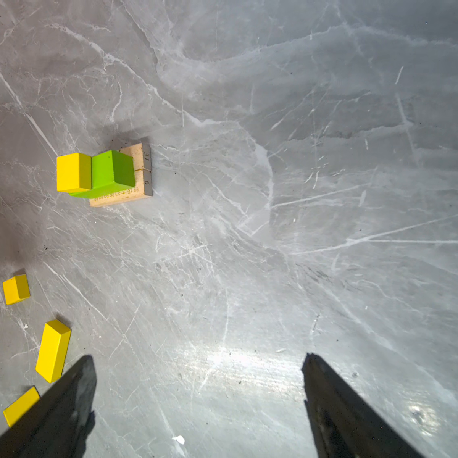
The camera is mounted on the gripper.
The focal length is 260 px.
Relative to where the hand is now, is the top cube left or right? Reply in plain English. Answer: Easy: left.
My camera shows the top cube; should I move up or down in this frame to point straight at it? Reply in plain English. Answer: The answer is up.
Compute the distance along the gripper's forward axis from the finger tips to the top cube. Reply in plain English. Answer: The top cube is 16.5cm ahead.
